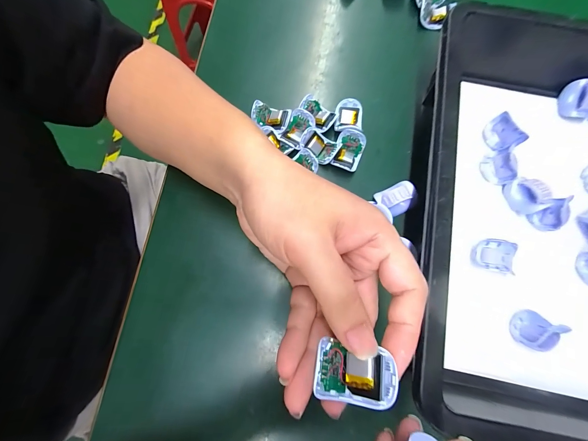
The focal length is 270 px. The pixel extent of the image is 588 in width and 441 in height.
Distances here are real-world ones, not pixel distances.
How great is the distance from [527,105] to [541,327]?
0.26 m

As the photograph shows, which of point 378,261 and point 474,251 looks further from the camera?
point 474,251

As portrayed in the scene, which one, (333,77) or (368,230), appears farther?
(333,77)

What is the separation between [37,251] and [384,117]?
427mm

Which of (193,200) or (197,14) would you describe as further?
(197,14)

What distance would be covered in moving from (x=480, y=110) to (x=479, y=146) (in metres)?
0.06

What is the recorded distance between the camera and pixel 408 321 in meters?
0.15

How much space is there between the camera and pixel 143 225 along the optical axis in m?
0.41

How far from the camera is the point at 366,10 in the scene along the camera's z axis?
0.36 meters

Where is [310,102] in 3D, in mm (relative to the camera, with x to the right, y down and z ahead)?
(19, -133, 308)

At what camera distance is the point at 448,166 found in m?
0.22

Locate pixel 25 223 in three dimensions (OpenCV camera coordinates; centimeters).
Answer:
(-29.4, 0.3, 30.1)

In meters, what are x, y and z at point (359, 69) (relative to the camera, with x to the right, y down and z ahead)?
(0.080, -0.183, 0.333)

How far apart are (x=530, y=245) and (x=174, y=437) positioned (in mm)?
398

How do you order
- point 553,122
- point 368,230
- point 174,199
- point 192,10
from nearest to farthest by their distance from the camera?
point 368,230 < point 174,199 < point 553,122 < point 192,10

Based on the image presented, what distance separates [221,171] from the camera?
0.20m

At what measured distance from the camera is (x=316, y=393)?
0.458ft

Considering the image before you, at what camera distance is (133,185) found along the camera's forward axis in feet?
1.47

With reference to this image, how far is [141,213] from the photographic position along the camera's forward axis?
424 millimetres

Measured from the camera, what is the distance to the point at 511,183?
280mm

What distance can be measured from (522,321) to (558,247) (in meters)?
0.09

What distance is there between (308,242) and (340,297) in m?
0.03

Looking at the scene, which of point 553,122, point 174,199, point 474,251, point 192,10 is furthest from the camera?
point 192,10
